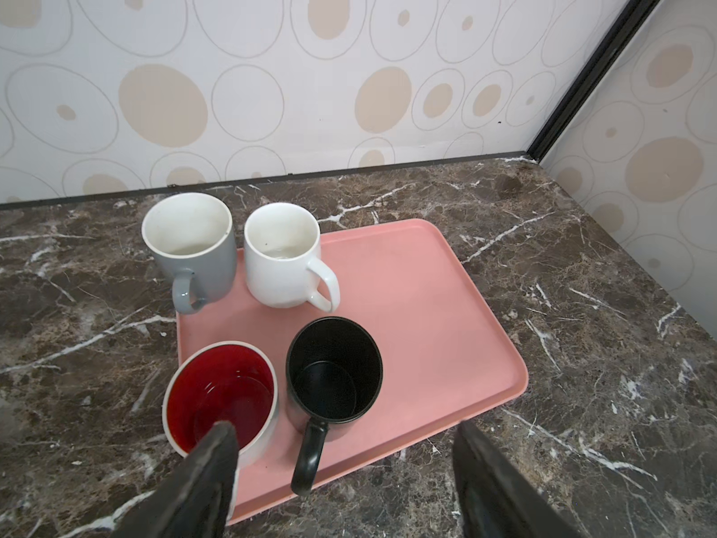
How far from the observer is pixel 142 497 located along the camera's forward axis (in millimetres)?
247

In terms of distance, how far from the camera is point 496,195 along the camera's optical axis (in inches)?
23.10

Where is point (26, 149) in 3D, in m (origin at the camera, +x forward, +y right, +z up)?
(0.366, -0.430, 0.144)

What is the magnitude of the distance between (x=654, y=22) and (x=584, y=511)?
0.71 metres

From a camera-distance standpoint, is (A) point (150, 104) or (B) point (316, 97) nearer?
(A) point (150, 104)

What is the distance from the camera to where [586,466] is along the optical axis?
338 mm

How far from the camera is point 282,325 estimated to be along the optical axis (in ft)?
1.16

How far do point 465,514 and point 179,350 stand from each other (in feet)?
1.01

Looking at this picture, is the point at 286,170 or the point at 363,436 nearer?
the point at 363,436

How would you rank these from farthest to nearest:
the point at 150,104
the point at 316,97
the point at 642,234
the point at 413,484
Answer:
the point at 642,234 > the point at 316,97 > the point at 150,104 > the point at 413,484

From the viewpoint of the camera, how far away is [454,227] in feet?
1.69

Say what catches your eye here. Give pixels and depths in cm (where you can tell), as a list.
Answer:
- light grey mug [191, 251]
- red-lined mug [219, 400]: 29.0 cm

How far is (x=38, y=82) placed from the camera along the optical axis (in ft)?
1.07

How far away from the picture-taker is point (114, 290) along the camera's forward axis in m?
0.34

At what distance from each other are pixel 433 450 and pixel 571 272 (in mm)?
370

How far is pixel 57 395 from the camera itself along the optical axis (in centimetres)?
27.3

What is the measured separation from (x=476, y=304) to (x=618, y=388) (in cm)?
19.5

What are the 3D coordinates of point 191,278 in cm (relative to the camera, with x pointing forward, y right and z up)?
(27.1, -15.5, -0.8)
